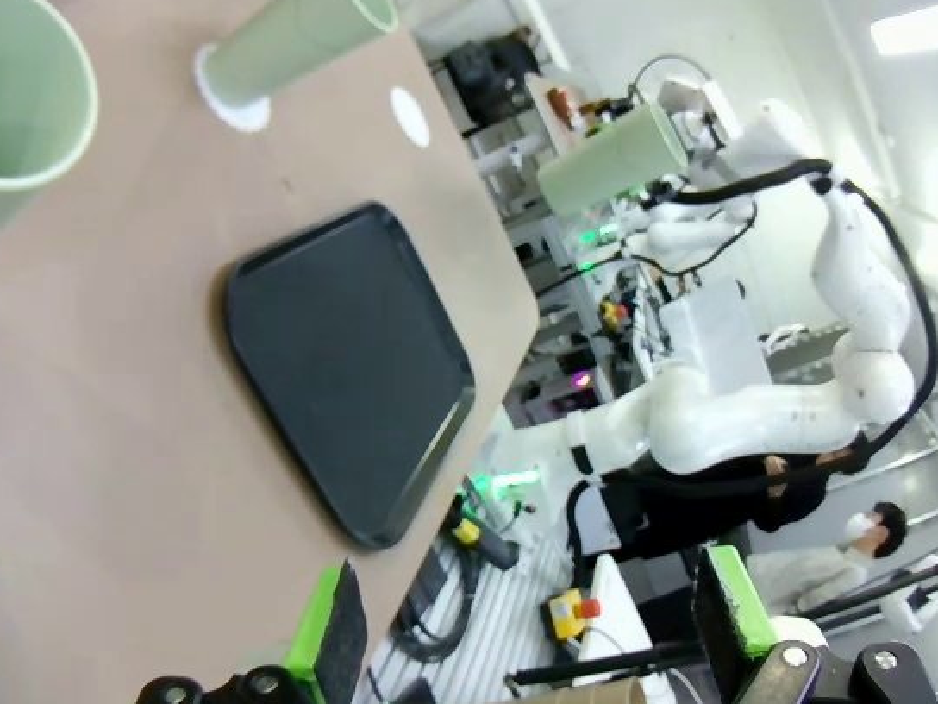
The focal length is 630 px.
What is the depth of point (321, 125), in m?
0.641
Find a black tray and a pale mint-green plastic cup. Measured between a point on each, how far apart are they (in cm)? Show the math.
Black tray: pixel (349, 351), depth ~ 56.4 cm
Pale mint-green plastic cup: pixel (337, 6), depth ~ 42.1 cm
Difference across the image ~ 26.2 cm
Depth difference = 56.4 - 42.1 = 14.3 cm
Distance = sqrt(difference across the image**2 + depth difference**2) = sqrt(26.2**2 + 14.3**2) = 29.8 cm
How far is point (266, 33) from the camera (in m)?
0.445
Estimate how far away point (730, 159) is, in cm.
74.7
